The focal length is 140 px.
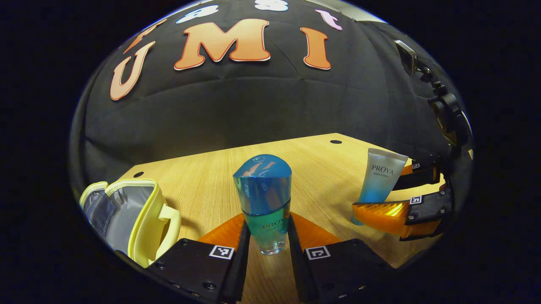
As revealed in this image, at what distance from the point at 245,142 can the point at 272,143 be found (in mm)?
122

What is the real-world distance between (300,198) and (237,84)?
48.8 cm

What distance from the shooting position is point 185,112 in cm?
43.3

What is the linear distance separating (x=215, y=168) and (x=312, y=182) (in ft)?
0.956

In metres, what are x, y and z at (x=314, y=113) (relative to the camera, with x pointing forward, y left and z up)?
(0.603, -0.217, 0.230)

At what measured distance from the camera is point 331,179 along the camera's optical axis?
0.303 meters

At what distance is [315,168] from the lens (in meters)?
0.361

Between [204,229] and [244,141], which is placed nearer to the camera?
[204,229]

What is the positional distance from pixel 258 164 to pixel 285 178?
0.022m

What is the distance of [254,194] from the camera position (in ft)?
0.287

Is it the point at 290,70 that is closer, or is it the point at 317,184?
the point at 317,184

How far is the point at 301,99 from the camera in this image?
551mm

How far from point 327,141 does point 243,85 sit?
1.501 feet

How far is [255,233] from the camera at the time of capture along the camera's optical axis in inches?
4.20

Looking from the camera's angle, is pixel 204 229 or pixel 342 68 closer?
pixel 204 229

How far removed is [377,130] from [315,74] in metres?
0.689

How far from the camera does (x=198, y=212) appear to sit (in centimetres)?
22.4

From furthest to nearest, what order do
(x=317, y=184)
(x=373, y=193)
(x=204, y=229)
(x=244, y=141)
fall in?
(x=244, y=141) > (x=317, y=184) > (x=204, y=229) > (x=373, y=193)

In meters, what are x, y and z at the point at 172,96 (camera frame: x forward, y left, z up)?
(0.377, 0.379, 0.263)

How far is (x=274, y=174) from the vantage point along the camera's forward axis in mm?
88

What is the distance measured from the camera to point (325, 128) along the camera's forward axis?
0.664m

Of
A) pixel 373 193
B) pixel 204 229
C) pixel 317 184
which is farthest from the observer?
pixel 317 184

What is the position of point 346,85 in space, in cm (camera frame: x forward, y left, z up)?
(56.7, -42.2, 43.7)
